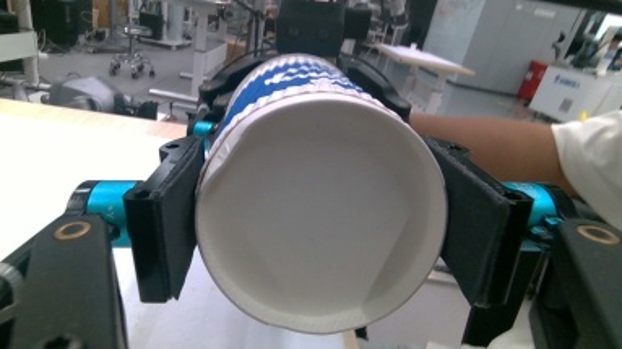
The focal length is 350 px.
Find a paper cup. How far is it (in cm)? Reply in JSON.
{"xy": [322, 208], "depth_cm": 8.7}
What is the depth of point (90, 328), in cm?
4.7
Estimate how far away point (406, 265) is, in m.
0.09
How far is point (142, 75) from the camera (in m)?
3.17
